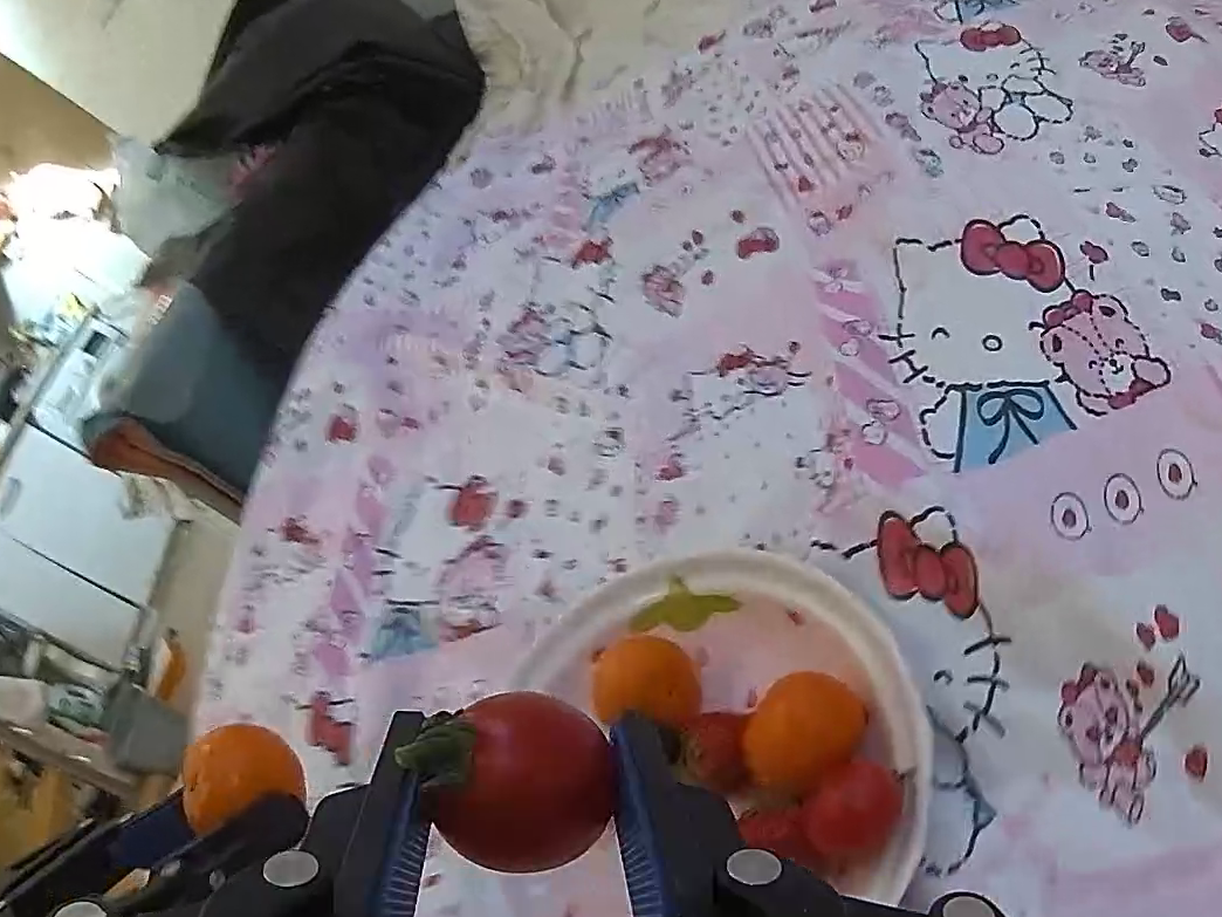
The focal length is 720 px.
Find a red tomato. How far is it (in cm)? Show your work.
Position in the image: (515, 772)
Opposite edges: (476, 702), (565, 862)
Size in pixels = sqrt((565 - 476)^2 + (862 - 702)^2) = 183 px
True size ≈ 3.2 cm
Distance from the camera = focal length * true size / size in pixels = 720 * 3.2 / 183 = 12.6 cm
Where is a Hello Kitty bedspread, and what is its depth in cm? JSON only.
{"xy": [1035, 275], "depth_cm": 23.4}
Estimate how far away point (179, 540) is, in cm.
261.9
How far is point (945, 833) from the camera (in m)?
0.188
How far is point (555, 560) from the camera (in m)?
0.362
